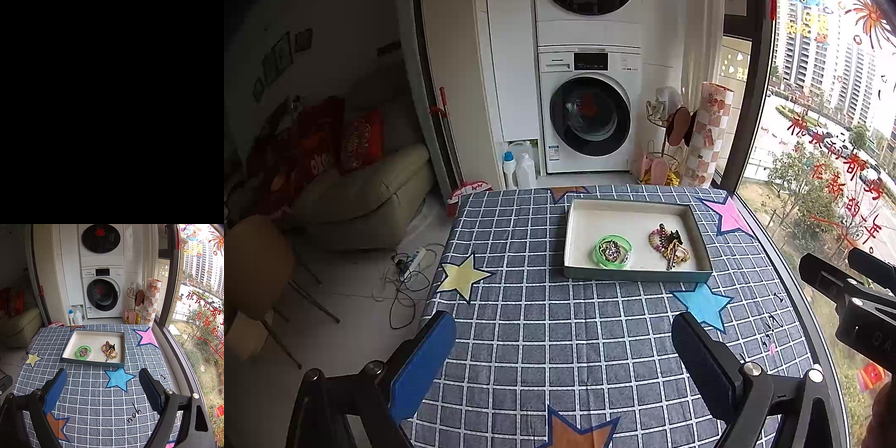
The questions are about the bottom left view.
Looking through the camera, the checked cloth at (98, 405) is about thirty-two centimetres away.
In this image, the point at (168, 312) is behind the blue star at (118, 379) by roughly eighty centimetres.
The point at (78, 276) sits one hundred twenty-nine centimetres from the camera.
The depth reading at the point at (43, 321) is one hundred forty-two centimetres.
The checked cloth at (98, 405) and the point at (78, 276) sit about one hundred fifty-three centimetres from each other.
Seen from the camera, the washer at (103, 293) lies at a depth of one hundred thirty-seven centimetres.
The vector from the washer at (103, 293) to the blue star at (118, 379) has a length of one hundred twenty-four centimetres.
